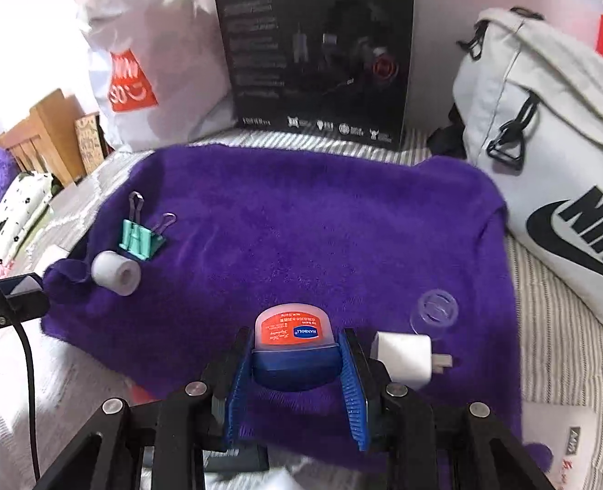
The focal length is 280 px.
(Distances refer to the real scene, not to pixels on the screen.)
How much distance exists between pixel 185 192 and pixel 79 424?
233 mm

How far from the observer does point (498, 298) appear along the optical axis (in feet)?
0.46

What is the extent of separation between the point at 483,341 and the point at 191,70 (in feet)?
1.24

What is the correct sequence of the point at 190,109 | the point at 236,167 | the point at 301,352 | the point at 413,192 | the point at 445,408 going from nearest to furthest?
the point at 445,408
the point at 301,352
the point at 413,192
the point at 236,167
the point at 190,109

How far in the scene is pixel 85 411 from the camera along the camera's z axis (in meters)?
0.13

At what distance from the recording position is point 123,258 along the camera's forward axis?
7.16 inches

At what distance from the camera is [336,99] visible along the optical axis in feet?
0.91

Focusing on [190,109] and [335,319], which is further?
[190,109]

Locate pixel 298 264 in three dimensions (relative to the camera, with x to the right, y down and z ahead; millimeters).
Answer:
(-2, 14, 198)

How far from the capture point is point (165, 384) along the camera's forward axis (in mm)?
142

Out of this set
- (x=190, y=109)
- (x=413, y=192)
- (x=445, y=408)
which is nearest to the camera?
(x=445, y=408)

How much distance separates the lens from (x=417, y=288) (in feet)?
0.58

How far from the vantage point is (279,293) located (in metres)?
0.18

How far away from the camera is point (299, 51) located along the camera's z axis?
248mm

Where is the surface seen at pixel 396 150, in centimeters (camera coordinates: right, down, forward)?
(11.0, -11.0, 30.0)

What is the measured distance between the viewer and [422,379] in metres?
0.12

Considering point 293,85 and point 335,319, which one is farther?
point 293,85

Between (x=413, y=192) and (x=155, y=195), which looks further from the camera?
(x=155, y=195)

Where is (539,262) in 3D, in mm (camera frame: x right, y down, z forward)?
(215, 11, 187)

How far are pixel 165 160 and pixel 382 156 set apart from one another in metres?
0.24

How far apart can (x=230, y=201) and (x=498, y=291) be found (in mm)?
225

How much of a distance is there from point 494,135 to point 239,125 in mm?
305

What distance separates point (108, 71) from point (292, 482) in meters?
0.45
